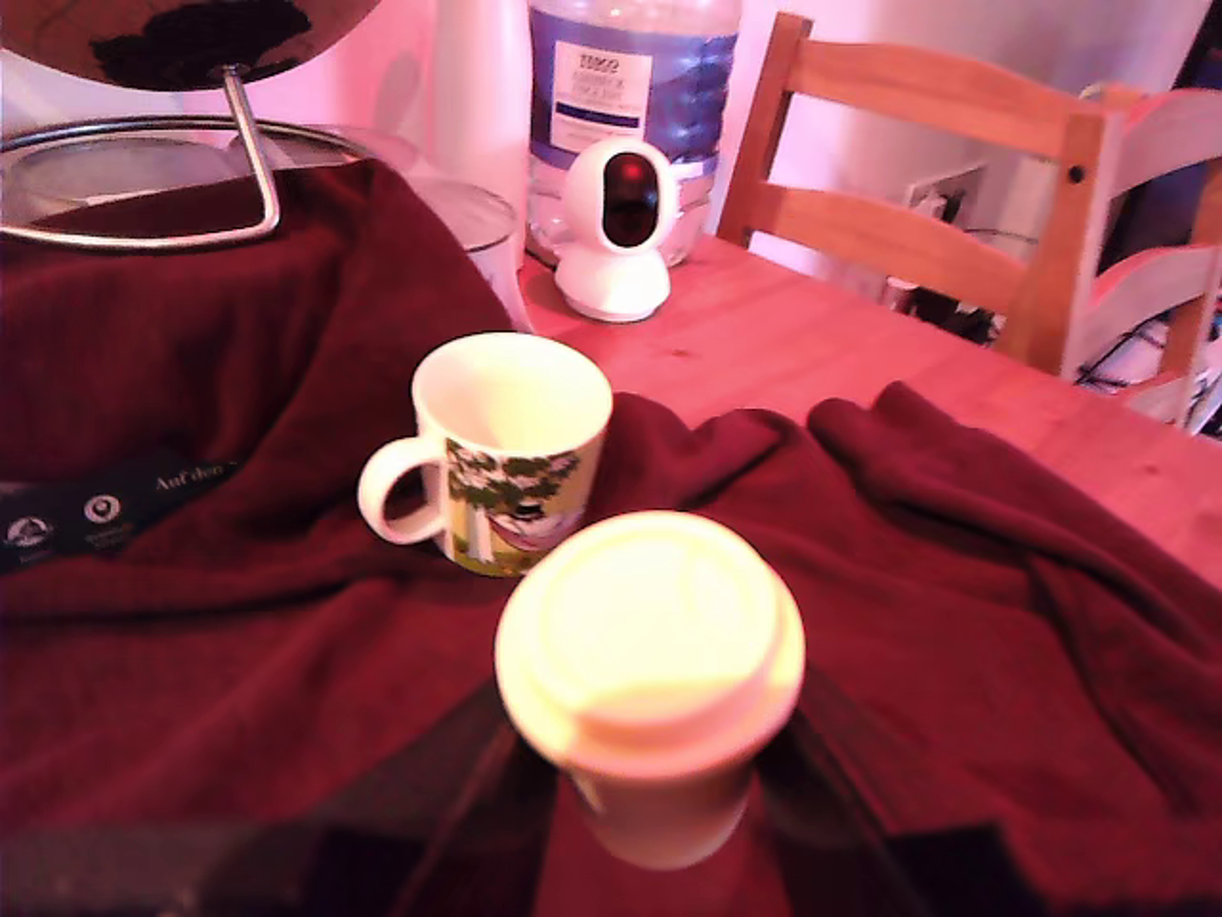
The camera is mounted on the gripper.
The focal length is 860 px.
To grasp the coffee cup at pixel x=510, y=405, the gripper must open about 7.5 centimetres.
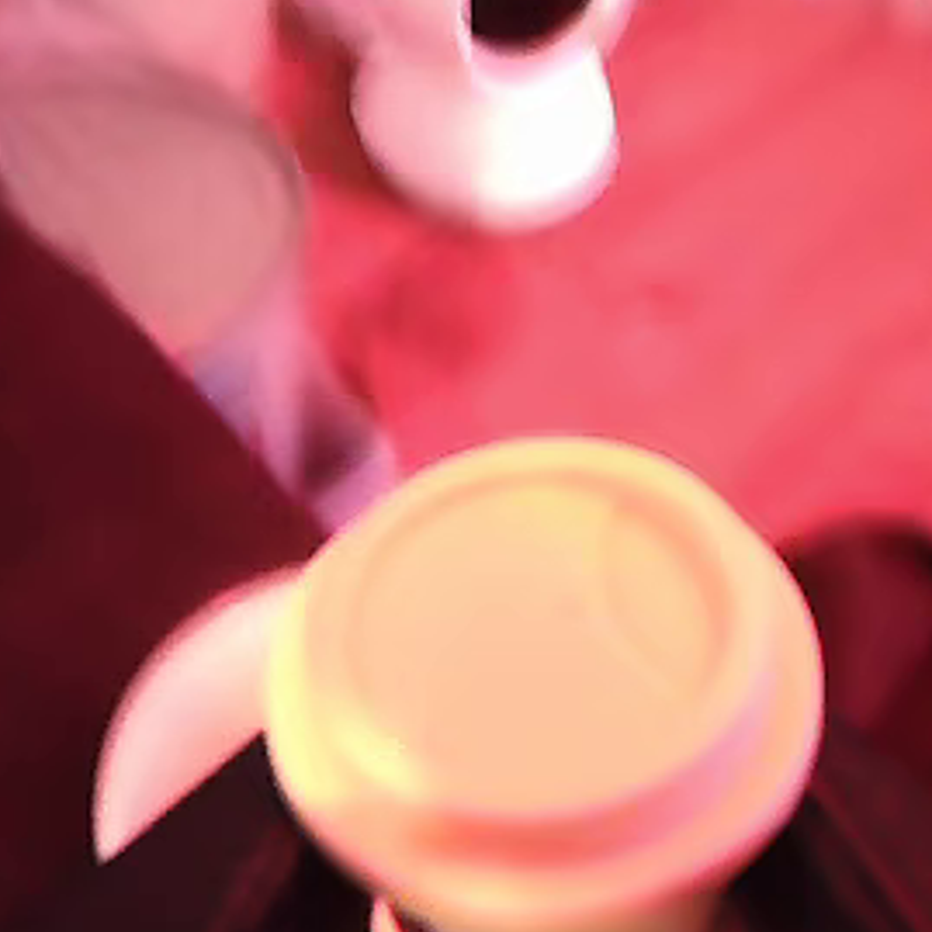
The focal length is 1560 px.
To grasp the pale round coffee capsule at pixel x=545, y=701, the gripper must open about 3.3 centimetres.
